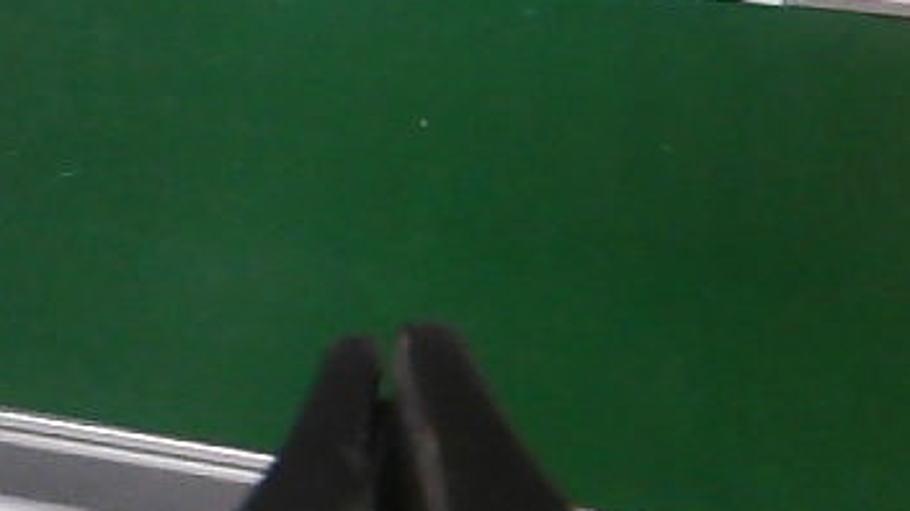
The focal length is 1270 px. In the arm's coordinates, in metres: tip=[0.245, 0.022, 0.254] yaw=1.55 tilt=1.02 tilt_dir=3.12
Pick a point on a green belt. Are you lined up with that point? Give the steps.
Green belt: pixel (336, 166)
Going straight down, the gripper lands: below the image
Error right in the image ≈ -0.016 m
Error up in the image ≈ 0.141 m
Image right, in the arm's axes = (cos(yaw), sin(yaw)) = (cos(1.55), sin(1.55)) = (0.021, 1.000)
Image up, in the arm's axes = (-sin(yaw), cos(yaw)) = (-1.000, 0.021)
Move = error right × image right + error up × image up = -0.016 × (0.021, 1.000) + 0.141 × (-1.000, 0.021) = (-0.141, -0.013) m
New position = tip + move = (0.245, 0.022) + (-0.141, -0.013) = (0.104, 0.009) m
Distance to move = √((-0.141)² + (-0.013)²) = 0.142 m
Lined up (within 0.02 m)? 0.142 ≥ 0.02, so no
